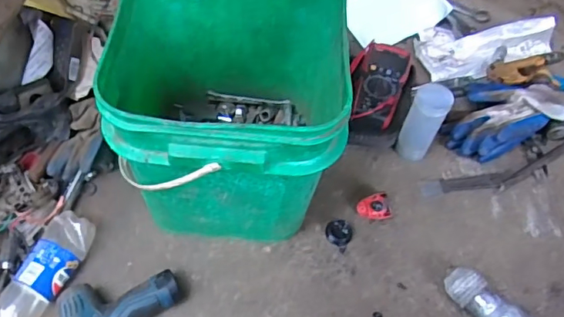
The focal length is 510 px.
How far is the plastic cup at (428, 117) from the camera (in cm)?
86.3
